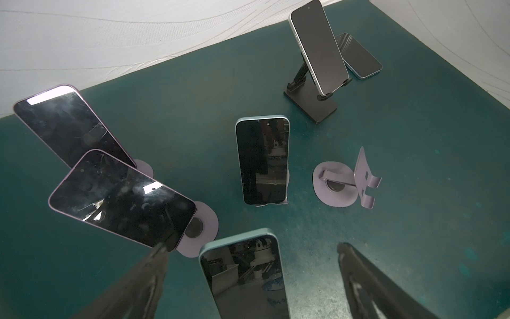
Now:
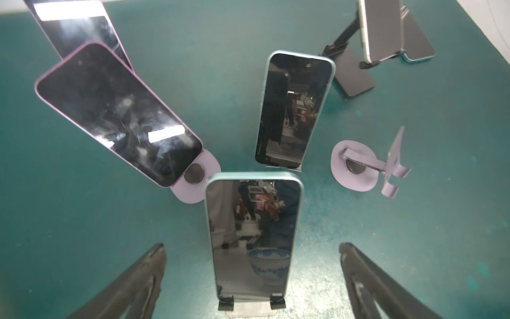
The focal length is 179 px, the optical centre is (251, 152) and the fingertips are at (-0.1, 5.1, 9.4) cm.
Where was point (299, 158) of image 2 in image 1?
[284, 190]
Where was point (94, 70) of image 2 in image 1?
[95, 172]
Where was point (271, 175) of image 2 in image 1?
[252, 234]
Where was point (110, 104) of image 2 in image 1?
[111, 195]
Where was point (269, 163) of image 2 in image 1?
[259, 203]
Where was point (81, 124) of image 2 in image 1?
[89, 220]
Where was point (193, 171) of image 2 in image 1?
[193, 225]
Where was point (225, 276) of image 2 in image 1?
out of view
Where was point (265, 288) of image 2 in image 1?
out of view
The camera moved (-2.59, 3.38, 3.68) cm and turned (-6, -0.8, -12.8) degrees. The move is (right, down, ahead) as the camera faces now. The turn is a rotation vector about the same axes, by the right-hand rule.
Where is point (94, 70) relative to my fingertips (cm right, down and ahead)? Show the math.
Same point in image 1: (95, 172)
Lens distortion: small, but non-square pixels can throw off triangulation
Depth by eye ≈ 17.2 cm
Right of the camera ≈ -15.1 cm
Down from the camera ≈ -7.4 cm
From the fingertips = (right, down, depth) - fingertips = (-15.1, -7.4, 17.2) - (-0.1, 5.1, 9.4) = (-15.0, -12.5, 7.8) cm
Between the fingers? no
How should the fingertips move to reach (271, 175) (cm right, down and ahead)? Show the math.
Same point in image 1: (252, 234)
Lens distortion: small, but non-square pixels can throw off triangulation
Depth by eye ≈ 12.5 cm
Right of the camera = (x - centre x) × depth / focal length = (271 - 251) × 12.5 / 179 = 1.4 cm
Down from the camera = (y - centre y) × depth / focal length = (175 - 152) × 12.5 / 179 = 1.6 cm
From the fingertips = (right, down, depth) - fingertips = (1.4, 1.6, 12.5) - (-0.1, 5.1, 9.4) = (1.5, -3.5, 3.1) cm
Between the fingers? no
